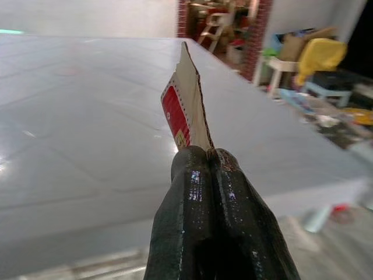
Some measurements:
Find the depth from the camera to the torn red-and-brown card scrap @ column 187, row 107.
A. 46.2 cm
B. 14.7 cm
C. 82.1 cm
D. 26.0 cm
B

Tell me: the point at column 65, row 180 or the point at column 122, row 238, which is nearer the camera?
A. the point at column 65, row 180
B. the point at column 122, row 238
B

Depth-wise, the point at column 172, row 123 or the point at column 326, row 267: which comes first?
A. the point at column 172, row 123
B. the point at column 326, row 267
A

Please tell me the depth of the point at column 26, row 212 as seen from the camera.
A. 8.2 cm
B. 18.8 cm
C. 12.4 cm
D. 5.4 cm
B

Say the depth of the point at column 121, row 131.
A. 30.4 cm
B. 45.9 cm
A

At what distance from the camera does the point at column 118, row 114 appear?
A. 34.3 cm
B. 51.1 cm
A

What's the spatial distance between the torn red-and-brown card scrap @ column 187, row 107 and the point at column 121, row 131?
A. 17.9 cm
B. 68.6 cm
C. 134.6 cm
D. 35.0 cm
A

